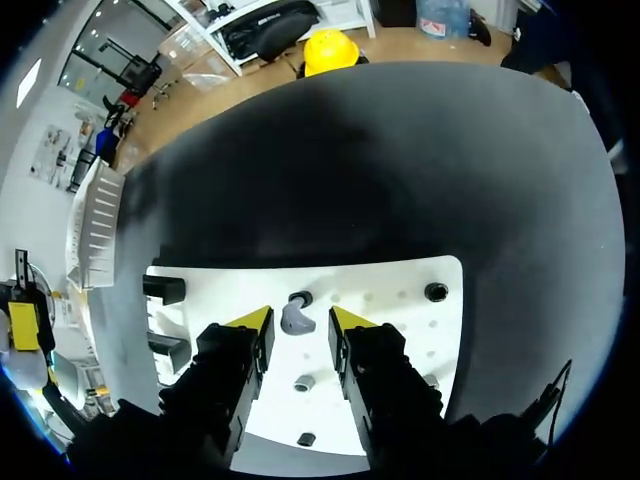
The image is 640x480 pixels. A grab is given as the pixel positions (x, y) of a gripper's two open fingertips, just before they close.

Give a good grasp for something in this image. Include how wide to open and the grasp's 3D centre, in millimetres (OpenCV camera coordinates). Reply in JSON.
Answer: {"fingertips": [[168, 309], [169, 265]], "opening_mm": 45, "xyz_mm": [-137, 54, 170]}

